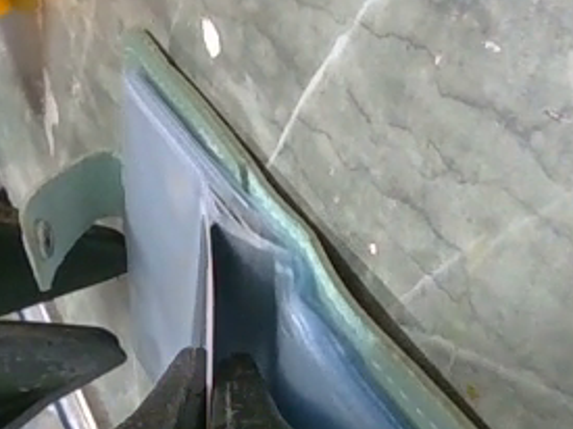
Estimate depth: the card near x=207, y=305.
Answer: 16.3 cm
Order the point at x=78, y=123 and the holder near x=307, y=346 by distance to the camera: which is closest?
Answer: the holder near x=307, y=346
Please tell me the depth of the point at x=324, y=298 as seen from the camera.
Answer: 13.1 cm
